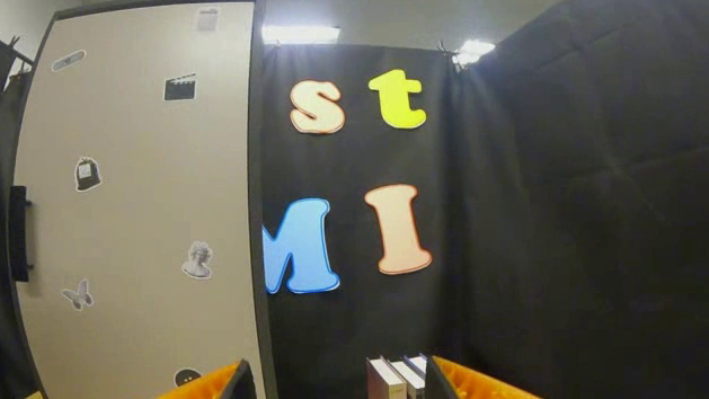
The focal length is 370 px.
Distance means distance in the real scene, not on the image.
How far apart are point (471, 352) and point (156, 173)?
0.966 m

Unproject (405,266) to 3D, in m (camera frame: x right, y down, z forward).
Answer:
(0.161, 0.240, 1.105)

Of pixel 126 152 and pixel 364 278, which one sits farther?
pixel 364 278

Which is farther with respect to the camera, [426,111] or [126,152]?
[426,111]

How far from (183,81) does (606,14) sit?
36.24 inches

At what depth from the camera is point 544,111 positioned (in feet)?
2.607

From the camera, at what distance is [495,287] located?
89.9 cm

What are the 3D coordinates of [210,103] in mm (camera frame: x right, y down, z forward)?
(-192, -148, 438)

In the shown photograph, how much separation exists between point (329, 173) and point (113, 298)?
80.0 cm

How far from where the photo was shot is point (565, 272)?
0.707 meters

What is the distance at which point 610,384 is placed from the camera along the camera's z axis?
516mm

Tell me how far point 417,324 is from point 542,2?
2441 millimetres

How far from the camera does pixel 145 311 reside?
0.380 metres

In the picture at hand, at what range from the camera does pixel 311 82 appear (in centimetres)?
111.6

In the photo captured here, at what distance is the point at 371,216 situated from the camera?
1.110m

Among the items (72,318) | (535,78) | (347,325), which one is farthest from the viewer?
(347,325)

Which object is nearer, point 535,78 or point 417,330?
point 535,78

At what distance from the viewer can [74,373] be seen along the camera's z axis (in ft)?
1.107

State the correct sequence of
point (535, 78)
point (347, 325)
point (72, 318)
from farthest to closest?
point (347, 325), point (535, 78), point (72, 318)

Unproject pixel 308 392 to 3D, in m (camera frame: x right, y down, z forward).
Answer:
(-0.138, 0.690, 0.970)

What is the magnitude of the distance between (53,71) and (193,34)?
0.825 ft

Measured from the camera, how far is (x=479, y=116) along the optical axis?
1.025m

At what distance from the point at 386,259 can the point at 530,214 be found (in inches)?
18.33
